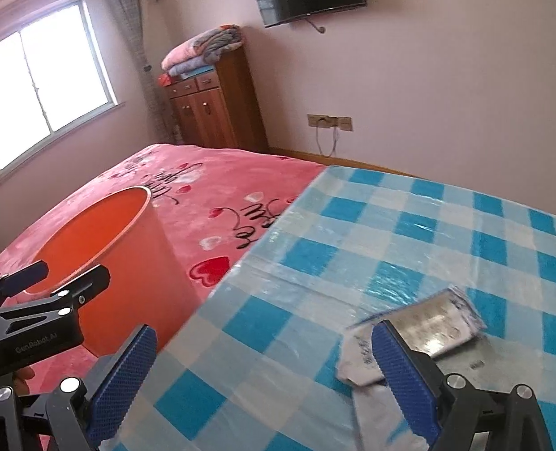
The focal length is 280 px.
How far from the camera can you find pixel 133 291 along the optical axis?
24.5 cm

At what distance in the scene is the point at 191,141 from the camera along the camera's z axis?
2.47 meters

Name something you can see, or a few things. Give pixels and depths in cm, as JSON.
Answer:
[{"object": "flat pale packet", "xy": [380, 436], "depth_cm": 15.1}, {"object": "bin", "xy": [116, 257], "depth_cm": 22.2}, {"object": "blue checked tablecloth", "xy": [354, 244], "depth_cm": 34.3}, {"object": "crumpled silver wrapper", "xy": [431, 325], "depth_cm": 20.4}]

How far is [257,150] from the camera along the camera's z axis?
2.18m

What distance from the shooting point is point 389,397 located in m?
0.17

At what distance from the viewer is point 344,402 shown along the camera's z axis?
7.52 inches

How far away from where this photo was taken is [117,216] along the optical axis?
1.185 feet

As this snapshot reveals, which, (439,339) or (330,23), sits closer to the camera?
(439,339)

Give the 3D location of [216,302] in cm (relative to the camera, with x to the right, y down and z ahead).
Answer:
(-7.1, 8.8, 30.4)

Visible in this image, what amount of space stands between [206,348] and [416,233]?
0.30m

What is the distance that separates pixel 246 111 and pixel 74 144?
1.65 meters

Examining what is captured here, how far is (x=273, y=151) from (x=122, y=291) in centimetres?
210.7

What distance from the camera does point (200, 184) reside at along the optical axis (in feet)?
2.84

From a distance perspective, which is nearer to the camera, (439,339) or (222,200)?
(439,339)

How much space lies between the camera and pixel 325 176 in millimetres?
496

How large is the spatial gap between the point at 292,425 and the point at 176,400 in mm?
114

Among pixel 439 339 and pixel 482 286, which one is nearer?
pixel 439 339

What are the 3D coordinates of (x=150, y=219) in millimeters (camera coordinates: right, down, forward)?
(-134, -9, 269)
